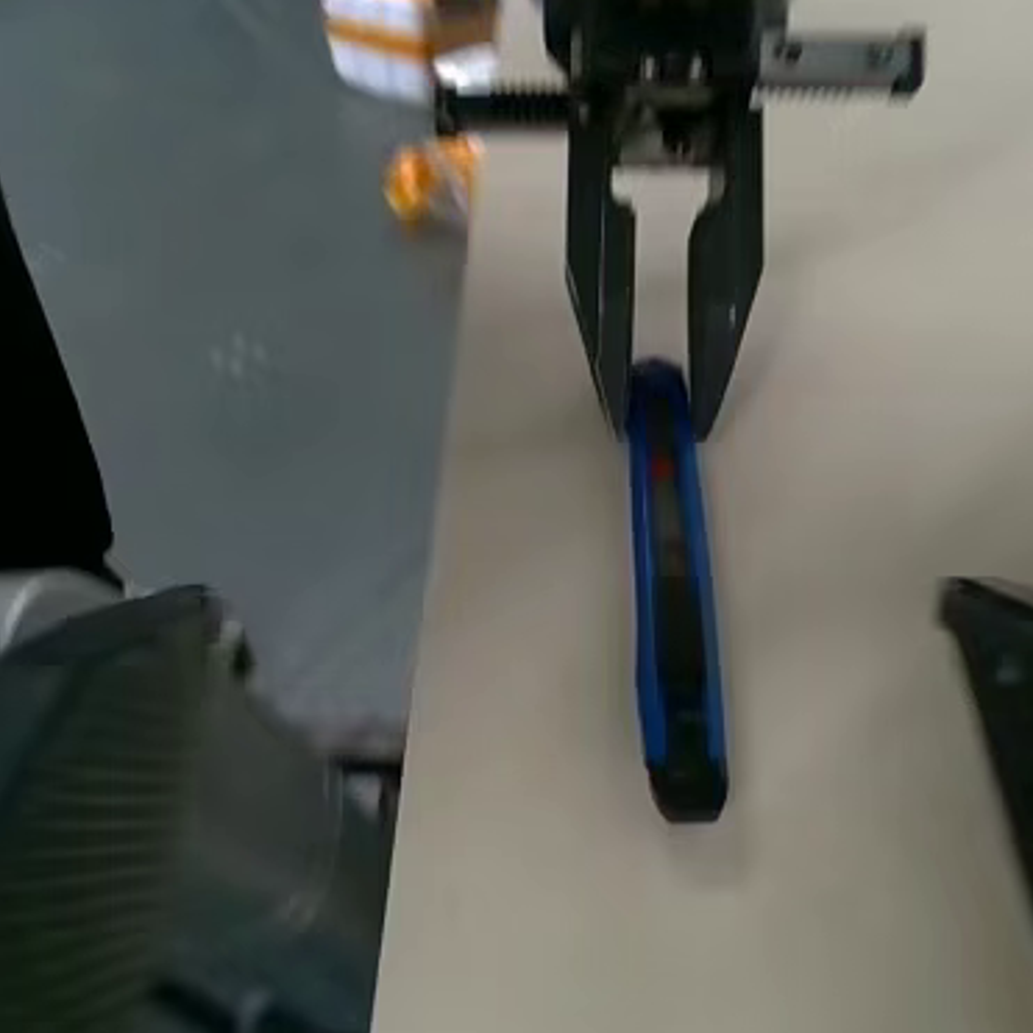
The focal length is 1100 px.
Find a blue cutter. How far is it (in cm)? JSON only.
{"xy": [672, 561], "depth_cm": 21.0}
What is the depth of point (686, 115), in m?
0.238
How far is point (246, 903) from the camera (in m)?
0.391
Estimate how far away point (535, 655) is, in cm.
22.0
